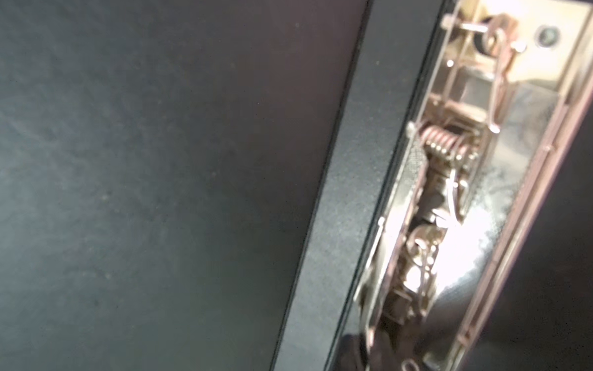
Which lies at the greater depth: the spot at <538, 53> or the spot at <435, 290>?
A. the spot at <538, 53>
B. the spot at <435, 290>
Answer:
B
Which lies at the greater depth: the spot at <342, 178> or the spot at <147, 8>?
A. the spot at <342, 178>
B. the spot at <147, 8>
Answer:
A
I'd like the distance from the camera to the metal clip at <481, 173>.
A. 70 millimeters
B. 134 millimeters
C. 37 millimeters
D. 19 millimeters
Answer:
A
